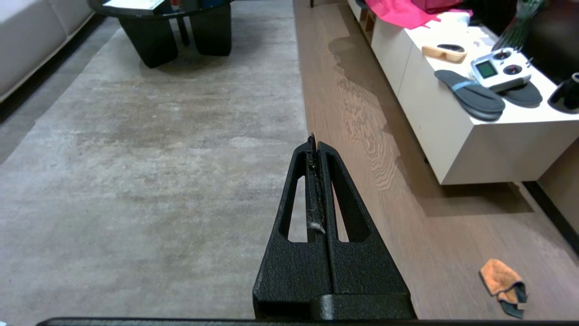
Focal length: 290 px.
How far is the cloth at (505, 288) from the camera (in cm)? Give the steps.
Actual size ≈ 9.0 cm
Opposite edges: (497, 295), (520, 277)
Apparent size = sqrt((520 - 497)^2 + (295 - 277)^2) = 29 px
Distance = focal length * actual size / apparent size = 290 * 9.0 / 29 = 90.0 cm
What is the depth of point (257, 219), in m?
1.128
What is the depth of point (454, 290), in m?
0.940
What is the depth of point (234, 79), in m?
1.815
